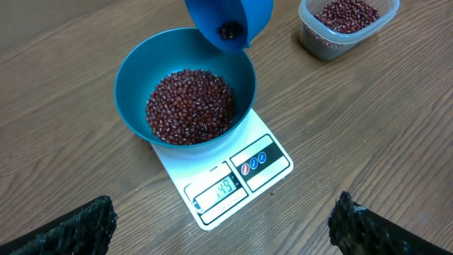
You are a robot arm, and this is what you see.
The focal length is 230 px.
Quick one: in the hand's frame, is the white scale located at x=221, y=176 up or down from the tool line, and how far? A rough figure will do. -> The gripper should go 5 in down.
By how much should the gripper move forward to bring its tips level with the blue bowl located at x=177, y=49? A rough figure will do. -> Estimated 11 in.
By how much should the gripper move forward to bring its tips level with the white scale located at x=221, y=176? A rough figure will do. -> Estimated 7 in.
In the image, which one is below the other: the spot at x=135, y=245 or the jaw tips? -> In the image, the spot at x=135, y=245 is below the jaw tips.
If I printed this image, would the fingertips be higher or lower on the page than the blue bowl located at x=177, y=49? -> The fingertips are lower in the image.
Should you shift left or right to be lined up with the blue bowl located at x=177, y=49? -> Confirmed: left.
